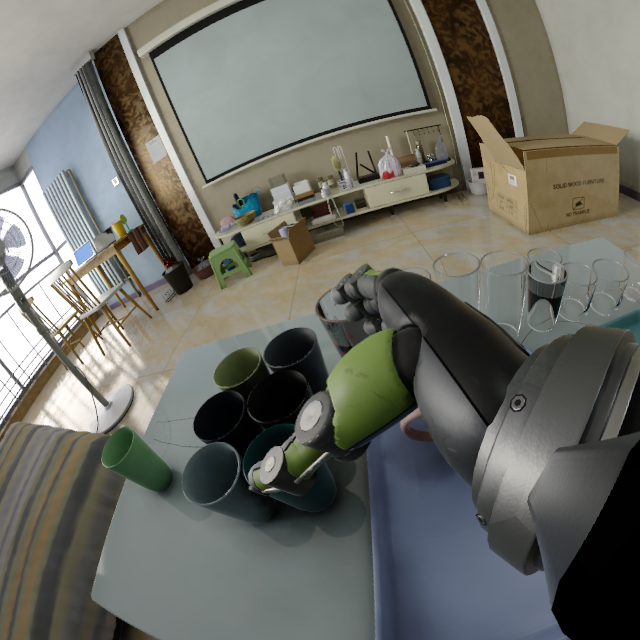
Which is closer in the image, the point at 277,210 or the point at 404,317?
the point at 404,317

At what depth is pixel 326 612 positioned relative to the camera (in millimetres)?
173

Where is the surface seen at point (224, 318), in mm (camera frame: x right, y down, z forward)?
(-595, -9, 1744)

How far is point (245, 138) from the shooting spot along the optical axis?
1957 millimetres

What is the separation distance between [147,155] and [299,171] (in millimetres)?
1437

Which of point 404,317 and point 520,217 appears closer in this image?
point 404,317

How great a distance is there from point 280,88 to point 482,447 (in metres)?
2.471

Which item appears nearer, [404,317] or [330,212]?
[404,317]

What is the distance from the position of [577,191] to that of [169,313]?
10.060 ft

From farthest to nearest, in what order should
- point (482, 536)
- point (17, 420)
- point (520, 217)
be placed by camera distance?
point (17, 420) → point (520, 217) → point (482, 536)

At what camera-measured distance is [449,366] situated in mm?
69

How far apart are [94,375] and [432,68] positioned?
3710mm

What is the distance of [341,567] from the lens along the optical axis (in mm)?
210

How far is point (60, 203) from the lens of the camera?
7.425ft

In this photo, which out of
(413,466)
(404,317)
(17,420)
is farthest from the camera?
(17,420)

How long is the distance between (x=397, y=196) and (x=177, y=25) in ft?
7.736

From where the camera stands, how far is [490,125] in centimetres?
107.9

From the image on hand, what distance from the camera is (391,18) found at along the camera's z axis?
1298mm

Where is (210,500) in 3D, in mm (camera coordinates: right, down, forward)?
(-117, 192, 252)

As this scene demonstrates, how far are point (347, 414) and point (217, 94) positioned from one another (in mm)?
2575

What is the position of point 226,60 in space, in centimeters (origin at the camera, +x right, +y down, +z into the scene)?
(-73.0, -202.6, 153.9)

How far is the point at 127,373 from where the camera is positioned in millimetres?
1659

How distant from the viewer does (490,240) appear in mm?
1412
